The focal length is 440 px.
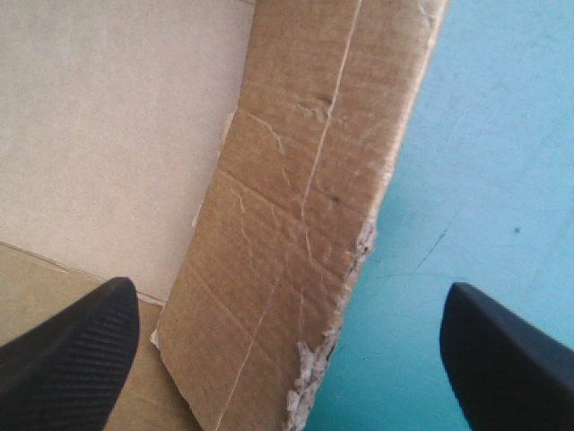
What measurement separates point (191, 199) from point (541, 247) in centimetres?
18.8

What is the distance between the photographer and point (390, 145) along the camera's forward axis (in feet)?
0.431

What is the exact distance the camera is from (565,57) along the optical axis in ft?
0.728

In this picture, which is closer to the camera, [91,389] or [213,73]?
[91,389]

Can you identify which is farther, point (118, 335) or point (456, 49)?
point (456, 49)

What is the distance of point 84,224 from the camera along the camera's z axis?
0.254 m

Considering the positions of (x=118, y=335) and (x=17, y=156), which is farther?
(x=17, y=156)

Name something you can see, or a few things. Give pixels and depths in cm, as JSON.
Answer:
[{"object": "tray floor", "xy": [108, 135], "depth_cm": 24.7}]

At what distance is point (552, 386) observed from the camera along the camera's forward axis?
7.6 centimetres

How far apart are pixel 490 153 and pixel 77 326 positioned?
20.9 centimetres

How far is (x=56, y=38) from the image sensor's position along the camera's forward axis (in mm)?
245

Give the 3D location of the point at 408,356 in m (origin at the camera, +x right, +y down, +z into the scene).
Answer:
(0.068, 0.090, 0.247)

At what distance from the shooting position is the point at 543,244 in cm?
23.3

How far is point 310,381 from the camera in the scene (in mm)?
141

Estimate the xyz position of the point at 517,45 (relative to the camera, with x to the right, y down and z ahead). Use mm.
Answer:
(115, -75, 224)

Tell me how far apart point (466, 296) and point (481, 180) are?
0.141 metres

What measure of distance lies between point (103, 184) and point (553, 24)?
24.9 cm

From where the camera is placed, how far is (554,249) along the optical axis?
23.2cm
